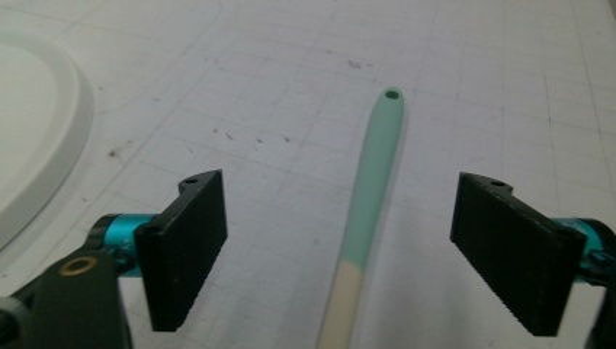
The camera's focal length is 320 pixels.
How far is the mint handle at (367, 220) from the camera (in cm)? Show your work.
Physical size ≈ 1.3 cm
Opposite edges: (348, 216), (378, 223)
Size in pixels = sqrt((378 - 348)^2 + (223 - 216)^2) = 31 px
Distance from the camera = focal length * physical size / size in pixels = 320 * 1.3 / 31 = 13.4 cm
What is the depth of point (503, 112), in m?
0.173
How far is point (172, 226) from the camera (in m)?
0.068
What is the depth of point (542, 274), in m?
0.064
